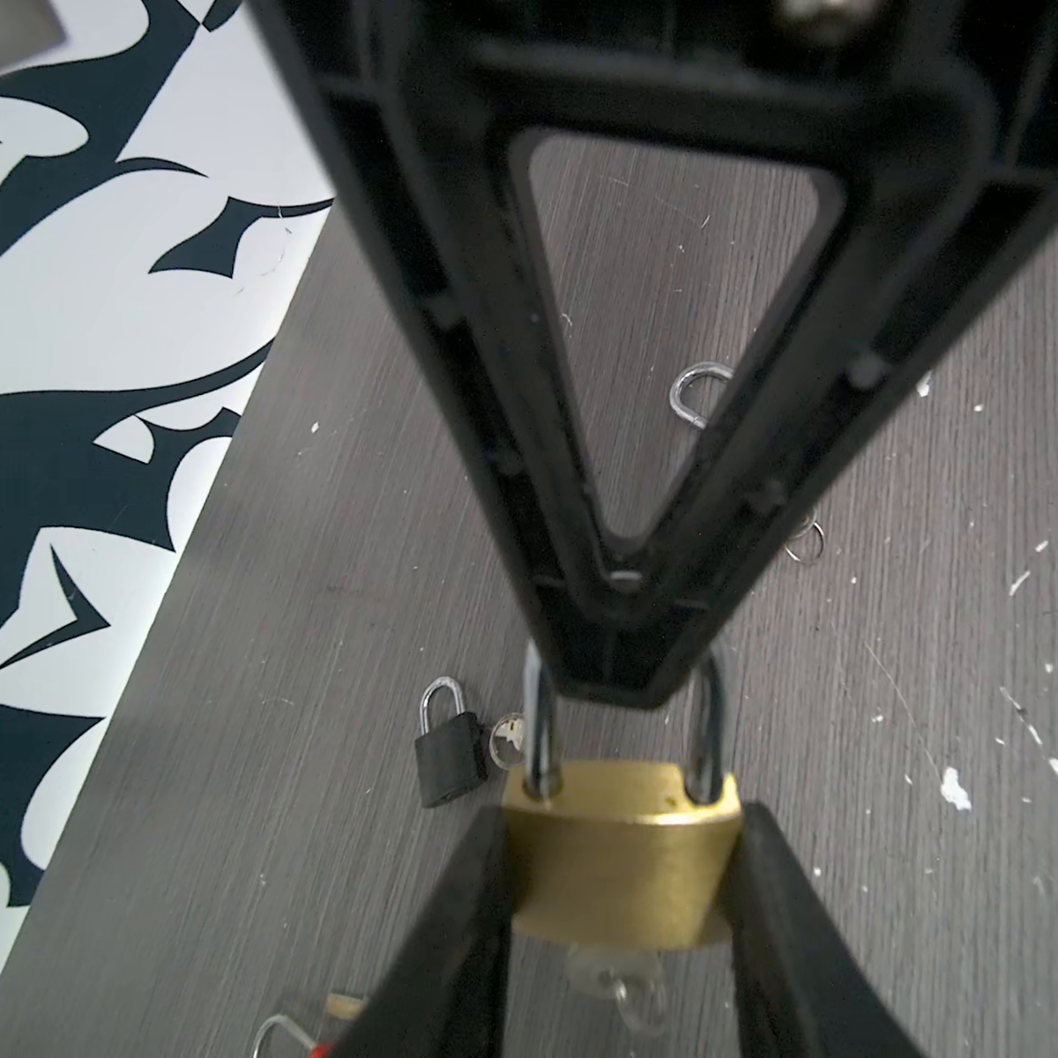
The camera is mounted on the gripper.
To bring the black padlock located at 450,743 to the brass padlock located at 622,831, is the motion to the right or to the left in the image? Format: JSON Answer: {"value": "right"}
Is the brass padlock located at 622,831 positioned nearer to the camera than the black padlock located at 450,743, or farther away from it? Answer with closer or farther. Format: JSON Answer: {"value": "closer"}
